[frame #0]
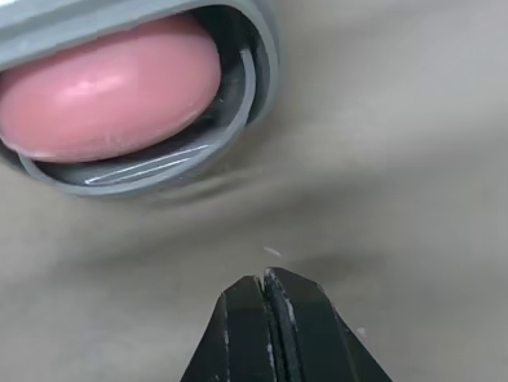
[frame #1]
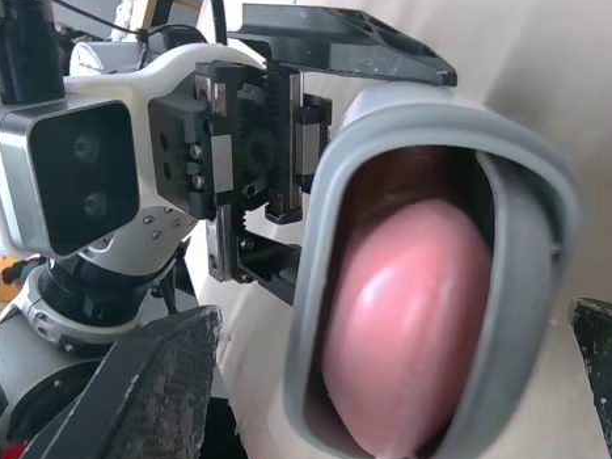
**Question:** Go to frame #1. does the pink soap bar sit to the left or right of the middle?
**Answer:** right

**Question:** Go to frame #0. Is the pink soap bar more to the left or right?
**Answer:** left

